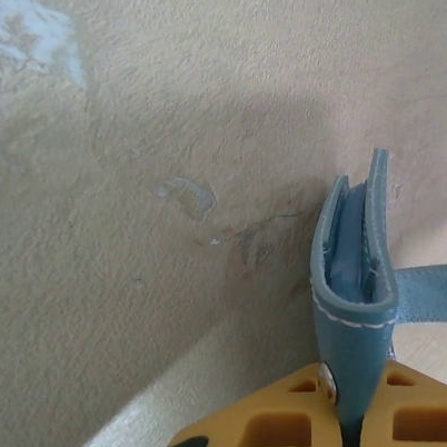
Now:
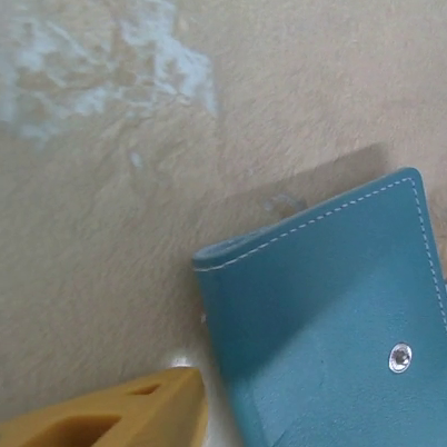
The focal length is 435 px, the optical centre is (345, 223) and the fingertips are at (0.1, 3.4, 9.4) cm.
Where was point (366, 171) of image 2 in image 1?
[280, 150]
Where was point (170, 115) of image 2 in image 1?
[20, 84]
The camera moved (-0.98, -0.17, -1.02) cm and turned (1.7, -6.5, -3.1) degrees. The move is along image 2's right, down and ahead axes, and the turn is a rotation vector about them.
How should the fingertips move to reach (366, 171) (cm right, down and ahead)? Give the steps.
In image 1: (280, 150)
Lens distortion: small
With the camera's turn undone = (280, 150) rotated by (-1.7, 6.5, 3.1) degrees = (334, 162)
Disparity in x = 334 - 366 = -32 px
Pixels from centre = 334 - 345 = -11 px
Depth = (focal length * move right - pixels from centre * move ahead) / disparity = (435 * (-0.98) - (-11) * (-1.02)) / (-32) = (-426.3 - 11.22) / (-32) = -437.52 / (-32) = 13.7 cm
Right of the camera = (x - centre x) * depth / focal length = (366 - 345) * 13.7 / 435 = 0.7 cm
Down from the camera = (y - centre y) * depth / focal length = (171 - 223) * 13.7 / 435 = -1.6 cm
Offset = (right, down, depth) - fingertips = (0.7, -1.6, 13.7) - (0.1, 3.4, 9.4) = (0.6, -5.0, 4.3) cm
Between the fingers? no
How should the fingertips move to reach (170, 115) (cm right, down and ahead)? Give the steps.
In image 1: (20, 84)
Lens distortion: small
With the camera's turn undone = (20, 84) rotated by (-1.7, 6.5, 3.1) degrees = (100, 93)
Disparity in x = 100 - 170 = -70 px
Pixels from centre = 100 - 345 = -245 px
Depth = (focal length * move right - pixels from centre * move ahead) / disparity = (435 * (-0.98) - (-245) * (-1.02)) / (-70) = (-426.3 - 249.9) / (-70) = -676.2 / (-70) = 9.7 cm
Right of the camera = (x - centre x) * depth / focal length = (170 - 345) * 9.7 / 435 = -3.9 cm
Down from the camera = (y - centre y) * depth / focal length = (115 - 223) * 9.7 / 435 = -2.4 cm
Offset = (right, down, depth) - fingertips = (-3.9, -2.4, 9.7) - (0.1, 3.4, 9.4) = (-4.0, -5.8, 0.3) cm
Between the fingers? no
